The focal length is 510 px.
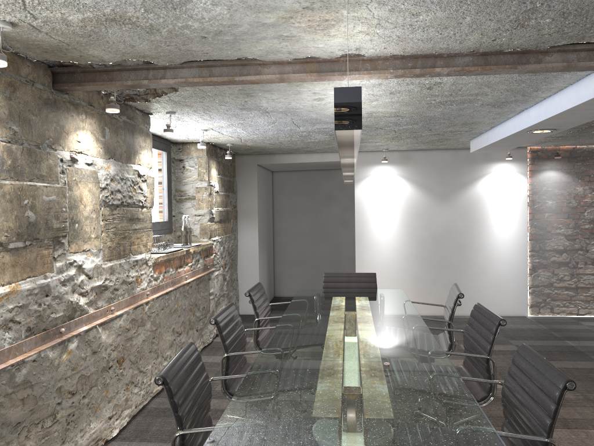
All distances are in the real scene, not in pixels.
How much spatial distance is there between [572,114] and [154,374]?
3.46 m

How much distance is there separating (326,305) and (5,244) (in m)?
2.20

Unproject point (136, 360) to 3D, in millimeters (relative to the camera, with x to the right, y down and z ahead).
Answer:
(-1113, 956, 3569)

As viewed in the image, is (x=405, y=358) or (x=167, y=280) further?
(x=167, y=280)

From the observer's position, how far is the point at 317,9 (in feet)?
6.17

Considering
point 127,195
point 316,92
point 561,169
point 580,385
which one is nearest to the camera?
point 316,92

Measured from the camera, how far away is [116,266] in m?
3.30

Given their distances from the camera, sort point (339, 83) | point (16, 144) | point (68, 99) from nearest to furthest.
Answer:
point (16, 144) → point (68, 99) → point (339, 83)

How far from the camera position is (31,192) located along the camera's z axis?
2420 millimetres

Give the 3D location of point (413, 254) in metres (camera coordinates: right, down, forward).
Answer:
(1.51, 0.40, 6.69)

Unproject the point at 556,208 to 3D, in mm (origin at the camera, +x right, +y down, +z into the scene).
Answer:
(2836, -156, 5633)

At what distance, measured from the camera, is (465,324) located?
6147 mm

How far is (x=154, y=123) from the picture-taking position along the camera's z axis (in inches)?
171

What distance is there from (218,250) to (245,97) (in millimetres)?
2836

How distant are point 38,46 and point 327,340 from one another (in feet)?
6.51

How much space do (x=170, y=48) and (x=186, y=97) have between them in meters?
1.02

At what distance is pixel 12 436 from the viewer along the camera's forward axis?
2.26m

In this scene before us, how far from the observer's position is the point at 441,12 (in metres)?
1.92

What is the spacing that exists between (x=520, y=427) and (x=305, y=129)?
334 cm

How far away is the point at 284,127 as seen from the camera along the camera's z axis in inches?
182

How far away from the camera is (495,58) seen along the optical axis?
2453 millimetres

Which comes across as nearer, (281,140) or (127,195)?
(127,195)

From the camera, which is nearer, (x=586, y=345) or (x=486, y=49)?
(x=486, y=49)
